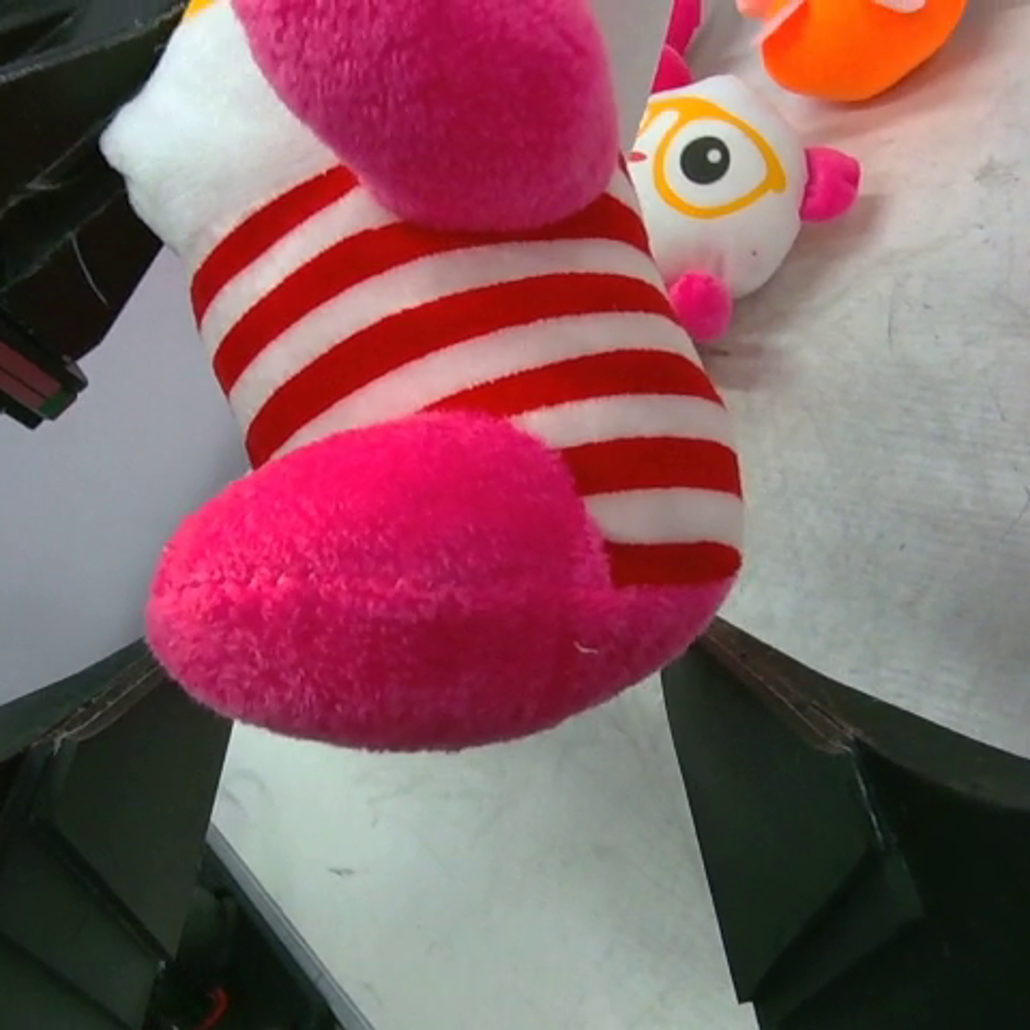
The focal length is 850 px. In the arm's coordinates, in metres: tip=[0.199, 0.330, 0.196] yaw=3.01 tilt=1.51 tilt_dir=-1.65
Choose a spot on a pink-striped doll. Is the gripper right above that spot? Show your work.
Pink-striped doll: at (481, 526)
Going straight down, the gripper lands at: (860, 840)
Error right in the image ≈ 0.050 m, after correcting for the viewing angle (in raw pixels, the point is left of the landing spot)
Error up in the image ≈ -0.028 m, after correcting for the viewing angle (in raw pixels, the point is above the landing spot)
Image right, in the arm's axes = (cos(yaw), sin(yaw)) = (cos(3.01), sin(3.01)) = (-0.991, 0.131)
Image up, in the arm's axes = (-sin(yaw), cos(yaw)) = (-0.131, -0.991)
Move = error right × image right + error up × image up = 0.050 × (-0.991, 0.131) + (-0.028) × (-0.131, -0.991) = (-0.046, 0.034) m
Target = tip + move = (0.199, 0.330) + (-0.046, 0.034) = (0.153, 0.364) m
Length of the move = √((-0.046)² + 0.034²) = 0.057 m
Lined up (within 0.02 m)? 0.057 ≥ 0.02, so no
